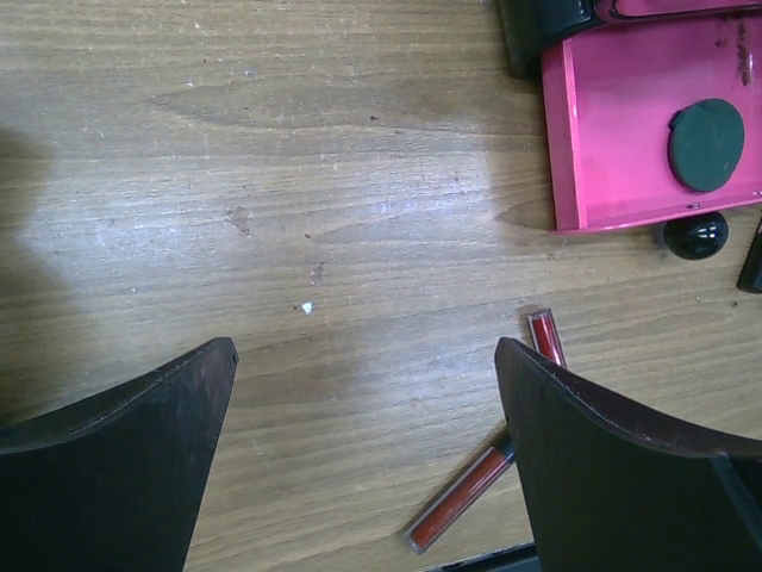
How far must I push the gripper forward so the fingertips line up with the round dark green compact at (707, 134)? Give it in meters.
0.160 m
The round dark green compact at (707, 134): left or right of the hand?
Right
